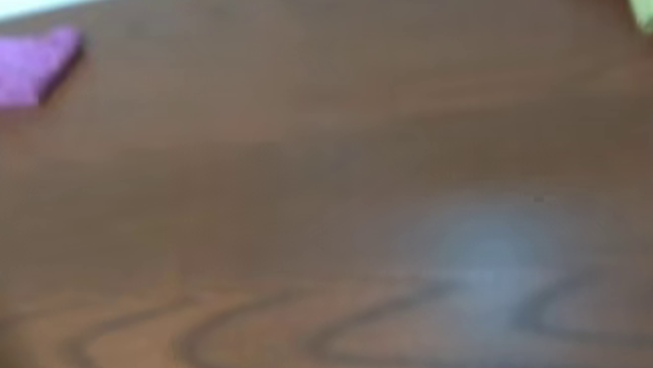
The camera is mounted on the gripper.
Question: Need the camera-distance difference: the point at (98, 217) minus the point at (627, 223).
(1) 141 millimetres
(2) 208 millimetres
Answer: (1) 141 millimetres

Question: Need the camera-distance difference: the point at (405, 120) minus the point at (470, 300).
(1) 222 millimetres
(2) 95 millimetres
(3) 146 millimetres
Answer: (3) 146 millimetres

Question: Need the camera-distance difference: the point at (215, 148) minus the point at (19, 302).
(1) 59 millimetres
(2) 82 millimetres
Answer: (2) 82 millimetres

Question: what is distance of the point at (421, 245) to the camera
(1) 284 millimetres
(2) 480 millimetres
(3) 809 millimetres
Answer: (2) 480 millimetres

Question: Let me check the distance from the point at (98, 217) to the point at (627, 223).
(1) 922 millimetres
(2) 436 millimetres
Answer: (2) 436 millimetres

